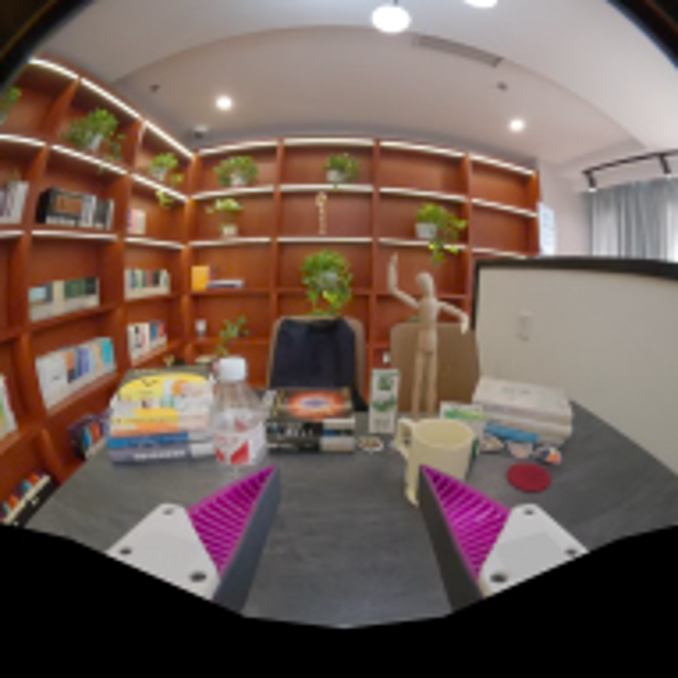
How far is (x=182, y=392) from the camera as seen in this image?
0.565 metres

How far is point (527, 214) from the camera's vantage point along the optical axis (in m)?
2.324

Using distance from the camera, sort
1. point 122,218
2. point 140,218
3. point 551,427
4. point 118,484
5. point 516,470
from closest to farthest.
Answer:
point 118,484 → point 516,470 → point 551,427 → point 122,218 → point 140,218

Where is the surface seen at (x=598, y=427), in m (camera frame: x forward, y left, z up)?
(0.543, -0.649, -0.218)

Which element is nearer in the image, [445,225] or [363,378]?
[363,378]

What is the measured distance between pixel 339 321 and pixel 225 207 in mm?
1810

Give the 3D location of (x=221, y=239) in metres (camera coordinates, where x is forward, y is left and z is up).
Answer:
(2.400, 0.989, 0.841)

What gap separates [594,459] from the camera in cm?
42.6

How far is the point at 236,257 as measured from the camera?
8.565ft

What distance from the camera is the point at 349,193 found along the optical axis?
96.66 inches

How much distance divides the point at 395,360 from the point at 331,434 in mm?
684

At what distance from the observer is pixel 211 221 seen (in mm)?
2543

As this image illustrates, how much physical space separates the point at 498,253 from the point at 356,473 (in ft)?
8.625

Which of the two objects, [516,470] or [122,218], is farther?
[122,218]

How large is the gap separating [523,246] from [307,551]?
3071 mm

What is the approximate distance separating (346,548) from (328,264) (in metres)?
2.227

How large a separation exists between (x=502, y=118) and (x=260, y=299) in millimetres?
2594

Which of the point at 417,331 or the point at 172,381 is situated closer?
the point at 172,381

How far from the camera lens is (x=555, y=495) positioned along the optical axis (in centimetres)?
36.2

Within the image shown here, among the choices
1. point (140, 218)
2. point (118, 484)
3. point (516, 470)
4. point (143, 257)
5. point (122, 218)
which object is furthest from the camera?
point (143, 257)

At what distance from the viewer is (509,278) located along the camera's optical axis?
1128mm

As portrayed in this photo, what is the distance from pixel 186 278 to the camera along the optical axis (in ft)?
8.171

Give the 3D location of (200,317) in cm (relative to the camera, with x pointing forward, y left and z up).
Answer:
(274.5, 131.4, 20.8)
